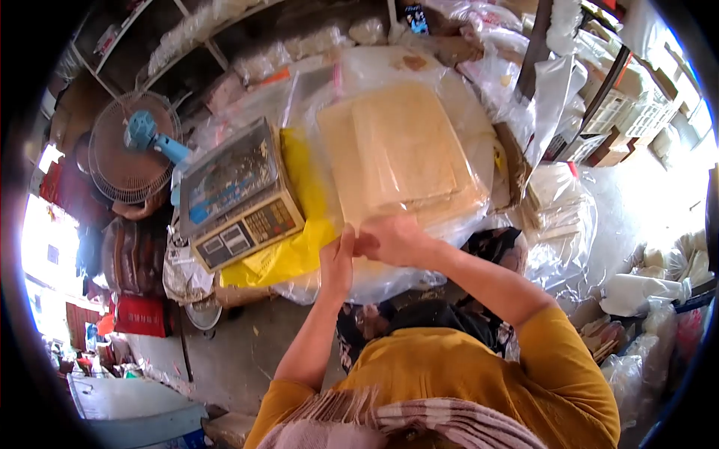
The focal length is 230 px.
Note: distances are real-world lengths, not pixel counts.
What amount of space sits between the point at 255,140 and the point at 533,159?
0.652 m

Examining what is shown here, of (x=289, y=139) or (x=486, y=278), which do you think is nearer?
(x=486, y=278)

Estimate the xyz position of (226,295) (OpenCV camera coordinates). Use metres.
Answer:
(-0.430, 0.221, 0.547)

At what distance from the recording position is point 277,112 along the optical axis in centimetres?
62.4

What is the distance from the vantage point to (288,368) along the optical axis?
292 millimetres

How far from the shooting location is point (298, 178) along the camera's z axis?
1.801ft

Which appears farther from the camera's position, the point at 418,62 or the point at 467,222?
the point at 418,62

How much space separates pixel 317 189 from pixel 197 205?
1.105 ft

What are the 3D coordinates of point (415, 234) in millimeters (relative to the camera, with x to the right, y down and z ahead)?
(55, 19, 302)

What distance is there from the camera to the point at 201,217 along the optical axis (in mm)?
457

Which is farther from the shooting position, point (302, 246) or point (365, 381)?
point (302, 246)

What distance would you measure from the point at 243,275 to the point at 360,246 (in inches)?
15.21

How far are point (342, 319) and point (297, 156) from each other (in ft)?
1.390

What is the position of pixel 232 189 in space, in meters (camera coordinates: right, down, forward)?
(-0.333, -0.072, 0.466)

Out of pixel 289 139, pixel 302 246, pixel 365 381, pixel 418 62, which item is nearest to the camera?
pixel 365 381

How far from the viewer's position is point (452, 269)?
285 mm

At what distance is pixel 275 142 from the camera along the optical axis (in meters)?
0.519

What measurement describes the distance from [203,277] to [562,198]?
4.096ft

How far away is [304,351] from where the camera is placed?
1.009 feet

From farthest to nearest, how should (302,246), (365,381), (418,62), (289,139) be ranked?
1. (418,62)
2. (289,139)
3. (302,246)
4. (365,381)

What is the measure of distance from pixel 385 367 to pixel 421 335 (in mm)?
142

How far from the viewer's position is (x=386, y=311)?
538mm

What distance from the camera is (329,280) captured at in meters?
0.316
